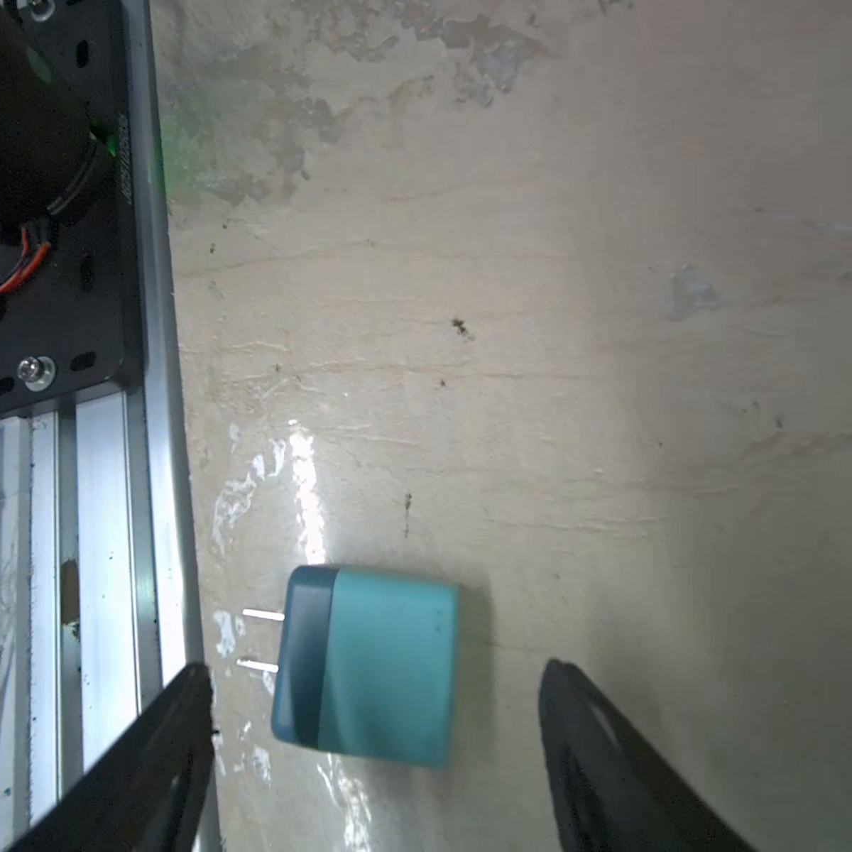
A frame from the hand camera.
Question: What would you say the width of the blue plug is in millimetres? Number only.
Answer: 45

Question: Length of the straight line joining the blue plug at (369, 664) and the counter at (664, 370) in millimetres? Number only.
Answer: 118

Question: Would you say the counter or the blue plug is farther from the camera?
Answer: counter

